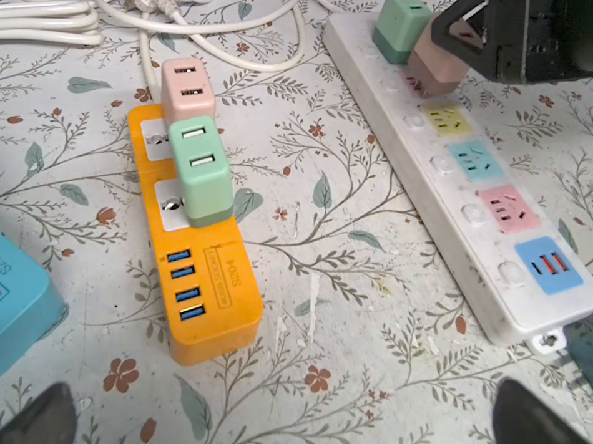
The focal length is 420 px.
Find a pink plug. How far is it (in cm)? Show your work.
Position in the image: (188, 99)
Edge pixels: (162, 93), (211, 86)
Apparent size = sqrt((211 - 162)^2 + (93 - 86)^2) = 49 px
Physical size ≈ 2.8 cm
Depth = focal length * physical size / apparent size = 420 * 2.8 / 49 = 24.0 cm
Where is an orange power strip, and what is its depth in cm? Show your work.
Position in the image: (205, 270)
Edge pixels: (151, 238), (235, 222)
Apparent size = sqrt((235 - 151)^2 + (238 - 222)^2) = 86 px
Physical size ≈ 4.7 cm
Depth = focal length * physical size / apparent size = 420 * 4.7 / 86 = 23.0 cm
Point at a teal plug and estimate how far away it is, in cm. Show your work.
Position in the image: (201, 159)
Edge pixels: (192, 118), (214, 223)
Apparent size = sqrt((214 - 192)^2 + (223 - 118)^2) = 107 px
Physical size ≈ 5.5 cm
Depth = focal length * physical size / apparent size = 420 * 5.5 / 107 = 21.6 cm
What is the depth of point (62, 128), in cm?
30.7
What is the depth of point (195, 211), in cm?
22.5
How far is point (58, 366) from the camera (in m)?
0.215
